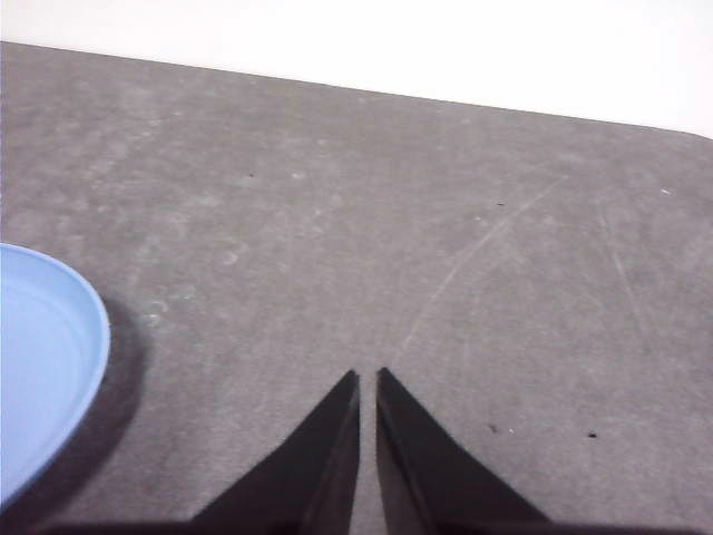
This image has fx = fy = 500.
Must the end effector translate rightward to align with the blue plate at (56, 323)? No.
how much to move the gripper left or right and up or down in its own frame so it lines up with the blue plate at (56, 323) It's 6.3 inches left and 2.0 inches down.
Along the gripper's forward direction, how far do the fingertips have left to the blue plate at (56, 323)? 5.0 inches from the fingertips.
